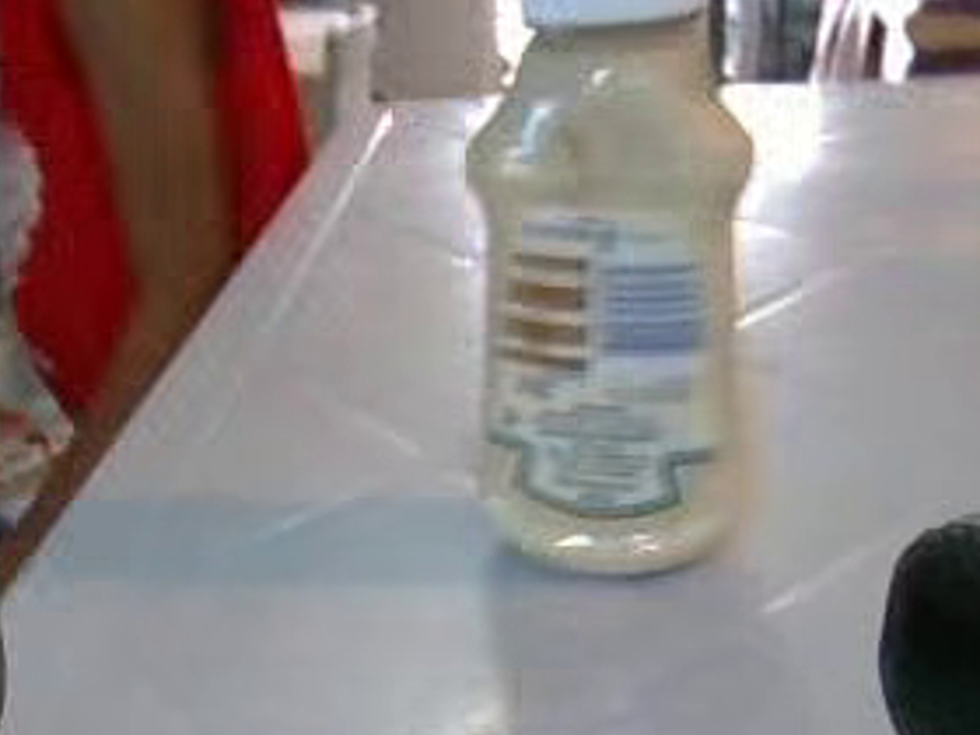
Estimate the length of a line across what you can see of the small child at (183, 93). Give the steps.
Real size ~ 17.1 cm
Opposite edges: (8, 113), (293, 81)
Apparent size = sqrt((293 - 8)**2 + (113 - 81)**2) = 287 px
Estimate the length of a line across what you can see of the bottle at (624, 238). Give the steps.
Real size ~ 4.7 cm
Opposite edges: (488, 238), (729, 238)
Apparent size = 729 - 488 = 241 px
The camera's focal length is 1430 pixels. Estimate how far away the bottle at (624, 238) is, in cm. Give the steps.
Distance from the camera = focal length * real size / apparent size = 1430 * 4.7 / 241 = 27.9 cm
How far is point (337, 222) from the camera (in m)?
0.624
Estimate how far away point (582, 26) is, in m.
0.263
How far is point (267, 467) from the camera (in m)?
0.378
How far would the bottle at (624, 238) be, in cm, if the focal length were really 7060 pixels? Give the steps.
Distance from the camera = focal length * real size / apparent size = 7060 * 4.7 / 241 = 137.7 cm
